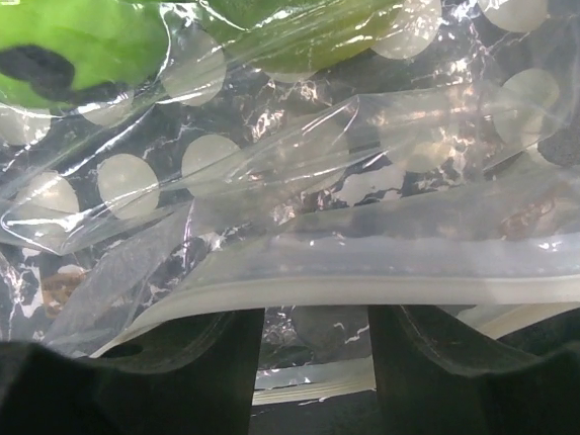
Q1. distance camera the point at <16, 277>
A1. 22.0 centimetres

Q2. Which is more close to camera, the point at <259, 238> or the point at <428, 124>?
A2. The point at <428, 124>

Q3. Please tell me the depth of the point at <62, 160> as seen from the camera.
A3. 19.1 centimetres

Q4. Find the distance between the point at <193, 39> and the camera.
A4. 16.1 centimetres

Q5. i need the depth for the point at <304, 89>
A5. 16.5 centimetres

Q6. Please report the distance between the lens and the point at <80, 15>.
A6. 14.4 centimetres

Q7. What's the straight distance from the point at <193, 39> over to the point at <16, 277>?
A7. 14.7 centimetres

